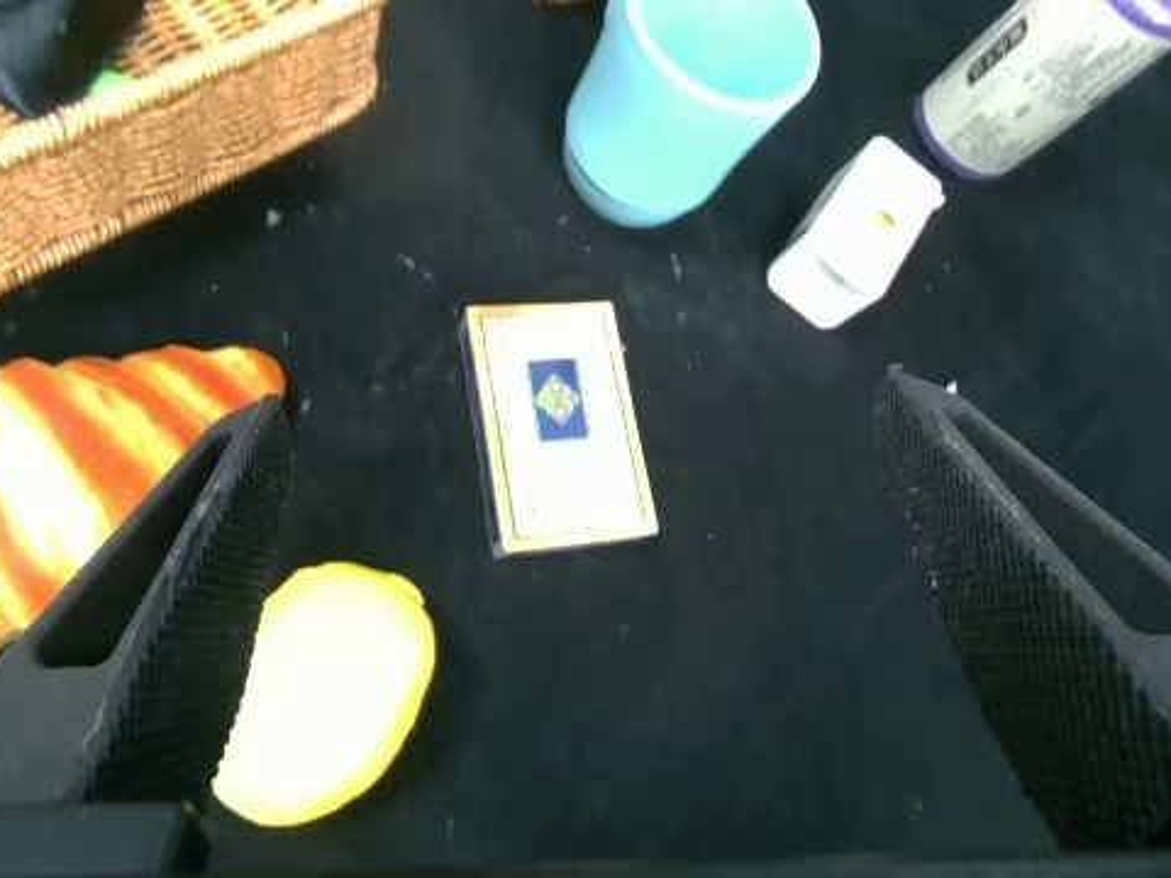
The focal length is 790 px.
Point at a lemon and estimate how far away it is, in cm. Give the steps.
Location: (345, 637)
Edges: (296, 824), (367, 570)
Span in the image = √((367 - 296)² + (824 - 570)²) = 264 px
Real span ≈ 7.2 cm
Depth = focal length × real span / span in the image = 790 × 7.2 / 264 = 21.5 cm
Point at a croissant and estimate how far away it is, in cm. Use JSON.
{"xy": [62, 449], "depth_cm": 22.3}
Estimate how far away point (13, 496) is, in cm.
22.0
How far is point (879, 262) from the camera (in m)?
0.34
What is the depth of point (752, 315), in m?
0.37
